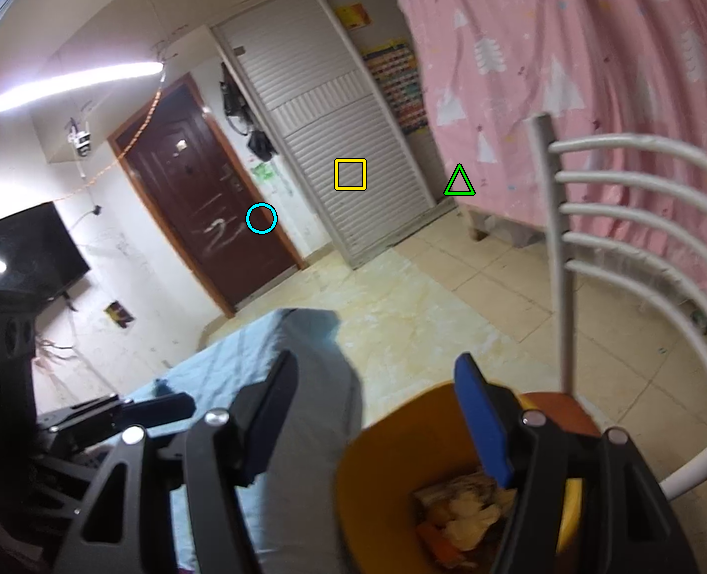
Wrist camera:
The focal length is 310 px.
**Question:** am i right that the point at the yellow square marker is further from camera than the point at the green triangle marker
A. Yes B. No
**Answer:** A

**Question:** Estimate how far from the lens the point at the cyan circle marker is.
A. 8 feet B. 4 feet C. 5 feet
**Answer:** A

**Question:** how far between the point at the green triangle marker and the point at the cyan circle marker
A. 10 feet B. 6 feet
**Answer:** B

